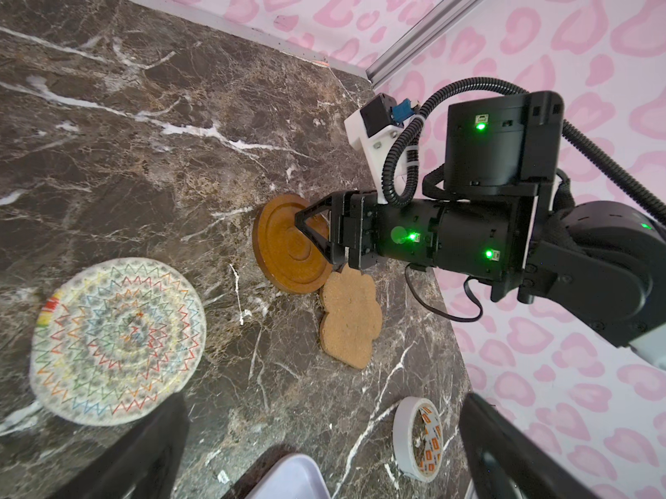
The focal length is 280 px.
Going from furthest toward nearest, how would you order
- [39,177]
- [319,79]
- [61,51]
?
1. [319,79]
2. [61,51]
3. [39,177]

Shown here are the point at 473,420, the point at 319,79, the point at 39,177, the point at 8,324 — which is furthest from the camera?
the point at 319,79

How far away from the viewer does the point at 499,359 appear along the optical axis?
0.609 meters

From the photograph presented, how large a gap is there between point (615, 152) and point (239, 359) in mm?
588

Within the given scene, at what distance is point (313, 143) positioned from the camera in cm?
39.5

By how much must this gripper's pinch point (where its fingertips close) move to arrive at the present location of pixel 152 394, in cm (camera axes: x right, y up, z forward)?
(-12.5, -4.7, 10.1)

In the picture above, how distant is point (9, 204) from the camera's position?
0.556 ft

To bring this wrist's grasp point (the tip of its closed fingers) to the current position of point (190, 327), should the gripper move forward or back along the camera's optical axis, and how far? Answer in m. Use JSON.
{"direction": "forward", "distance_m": 0.129}

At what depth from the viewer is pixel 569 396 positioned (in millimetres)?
548

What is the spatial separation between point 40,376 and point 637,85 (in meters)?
0.709

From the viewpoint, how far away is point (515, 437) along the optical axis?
0.073m

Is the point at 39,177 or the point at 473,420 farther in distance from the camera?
the point at 39,177

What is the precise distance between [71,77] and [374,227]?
268mm

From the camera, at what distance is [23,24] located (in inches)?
7.66

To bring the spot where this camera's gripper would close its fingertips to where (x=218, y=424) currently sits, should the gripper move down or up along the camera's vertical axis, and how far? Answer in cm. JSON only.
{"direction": "down", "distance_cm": 8.5}

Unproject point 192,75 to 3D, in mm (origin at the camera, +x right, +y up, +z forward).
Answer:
(-146, 169, 284)

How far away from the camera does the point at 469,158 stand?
0.638 ft

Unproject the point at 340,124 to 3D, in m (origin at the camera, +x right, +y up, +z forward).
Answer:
(0.010, 0.189, 0.453)

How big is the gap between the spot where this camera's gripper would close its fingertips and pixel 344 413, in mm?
264

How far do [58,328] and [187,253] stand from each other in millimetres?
95

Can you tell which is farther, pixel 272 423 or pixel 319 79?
pixel 319 79

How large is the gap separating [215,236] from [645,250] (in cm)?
29.8

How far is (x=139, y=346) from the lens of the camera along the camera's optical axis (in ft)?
0.645

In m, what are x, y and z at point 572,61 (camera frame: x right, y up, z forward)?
(0.363, 0.268, 0.442)

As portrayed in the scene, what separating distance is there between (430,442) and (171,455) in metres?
0.438

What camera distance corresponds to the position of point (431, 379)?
47.3cm
